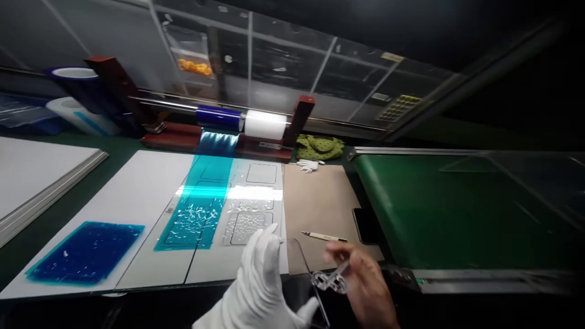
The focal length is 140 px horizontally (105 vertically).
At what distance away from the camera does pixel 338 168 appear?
2.302 ft

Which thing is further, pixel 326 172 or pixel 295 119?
pixel 326 172

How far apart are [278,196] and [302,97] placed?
0.45 meters

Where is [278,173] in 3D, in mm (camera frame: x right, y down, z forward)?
(-49, 52, 609)

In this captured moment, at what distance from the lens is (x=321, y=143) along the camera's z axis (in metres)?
0.72

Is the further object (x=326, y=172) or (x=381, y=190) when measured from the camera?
(x=326, y=172)

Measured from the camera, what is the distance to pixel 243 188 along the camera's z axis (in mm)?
525

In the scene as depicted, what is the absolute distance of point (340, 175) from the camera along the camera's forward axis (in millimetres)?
672

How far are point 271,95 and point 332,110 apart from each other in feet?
0.90

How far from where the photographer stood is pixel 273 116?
18.98 inches

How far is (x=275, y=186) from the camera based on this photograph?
564mm

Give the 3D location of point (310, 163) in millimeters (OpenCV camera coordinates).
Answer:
(92, -4, 644)

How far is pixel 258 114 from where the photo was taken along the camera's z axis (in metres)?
0.47

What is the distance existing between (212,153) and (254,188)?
0.748 feet

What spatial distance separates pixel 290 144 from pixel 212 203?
1.323 ft

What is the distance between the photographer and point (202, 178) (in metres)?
0.51

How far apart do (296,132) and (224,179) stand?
1.135ft

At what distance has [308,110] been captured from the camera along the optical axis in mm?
444

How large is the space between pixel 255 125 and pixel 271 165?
0.789ft

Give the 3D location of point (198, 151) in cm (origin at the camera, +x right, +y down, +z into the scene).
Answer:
(-34.0, -6.2, 52.2)
